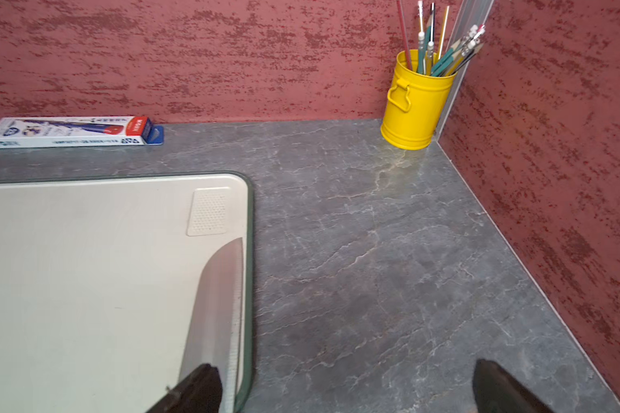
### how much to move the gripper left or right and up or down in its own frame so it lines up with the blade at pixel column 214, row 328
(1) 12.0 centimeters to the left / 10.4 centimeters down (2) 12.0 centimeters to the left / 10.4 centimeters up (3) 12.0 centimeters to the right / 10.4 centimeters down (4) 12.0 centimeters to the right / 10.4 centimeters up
1

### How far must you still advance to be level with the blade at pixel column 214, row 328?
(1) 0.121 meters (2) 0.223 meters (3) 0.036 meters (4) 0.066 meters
1

